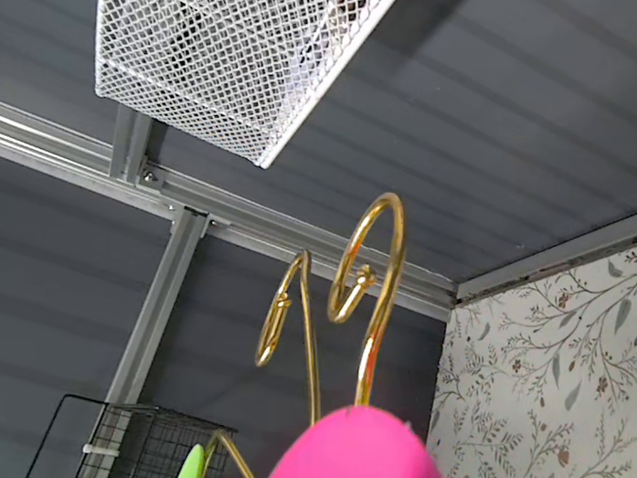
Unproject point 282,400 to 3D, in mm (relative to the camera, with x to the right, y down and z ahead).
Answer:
(-37, 191, 840)

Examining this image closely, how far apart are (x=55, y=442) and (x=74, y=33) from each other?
0.414 m

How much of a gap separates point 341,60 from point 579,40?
0.212 meters

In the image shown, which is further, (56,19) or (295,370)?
(295,370)

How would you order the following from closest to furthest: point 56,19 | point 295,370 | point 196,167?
point 56,19
point 196,167
point 295,370

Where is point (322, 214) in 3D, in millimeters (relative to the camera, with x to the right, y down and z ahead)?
(10, -33, 827)

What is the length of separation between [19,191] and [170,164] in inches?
6.56

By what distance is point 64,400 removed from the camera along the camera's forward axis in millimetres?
768

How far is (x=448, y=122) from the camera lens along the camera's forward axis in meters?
0.541

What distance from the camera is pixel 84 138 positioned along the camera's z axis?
2.643 ft

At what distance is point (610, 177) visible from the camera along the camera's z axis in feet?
1.765

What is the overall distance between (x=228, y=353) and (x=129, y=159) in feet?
0.837

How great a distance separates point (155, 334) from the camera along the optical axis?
0.797m

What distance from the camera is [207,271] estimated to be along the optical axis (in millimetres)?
850

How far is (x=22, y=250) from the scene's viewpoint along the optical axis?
791mm

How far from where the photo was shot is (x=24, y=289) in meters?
0.784

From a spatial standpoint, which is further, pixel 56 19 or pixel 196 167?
pixel 196 167

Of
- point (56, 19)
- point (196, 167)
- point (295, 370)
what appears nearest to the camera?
point (56, 19)

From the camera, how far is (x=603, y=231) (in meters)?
0.607

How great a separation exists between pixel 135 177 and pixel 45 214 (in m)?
0.108

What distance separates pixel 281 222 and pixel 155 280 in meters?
0.166

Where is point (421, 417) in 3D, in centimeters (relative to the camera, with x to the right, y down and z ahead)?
(15.3, 23.5, 89.1)

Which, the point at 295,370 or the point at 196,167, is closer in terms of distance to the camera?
the point at 196,167
